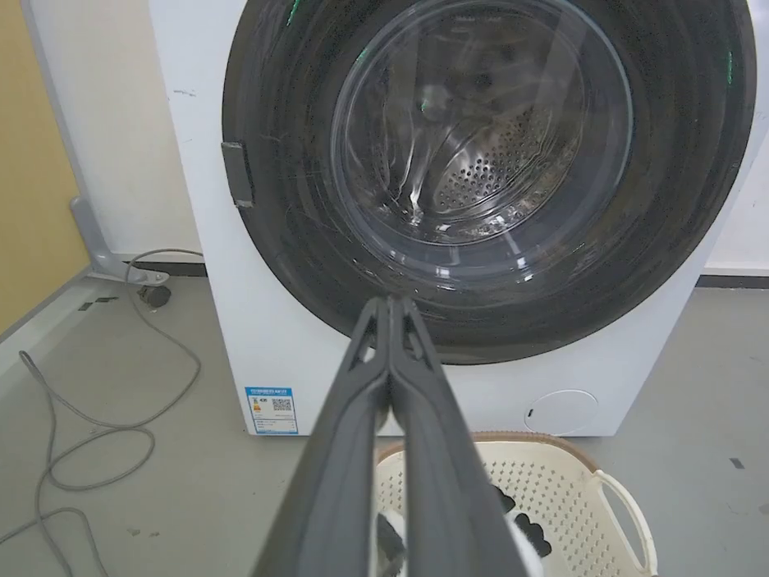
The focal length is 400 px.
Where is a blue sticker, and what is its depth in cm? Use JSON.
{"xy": [273, 413], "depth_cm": 61.9}
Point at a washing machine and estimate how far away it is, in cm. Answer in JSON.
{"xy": [473, 154], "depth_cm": 45.5}
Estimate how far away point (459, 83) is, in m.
0.407
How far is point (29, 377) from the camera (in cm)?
78.5
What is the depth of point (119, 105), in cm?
85.6
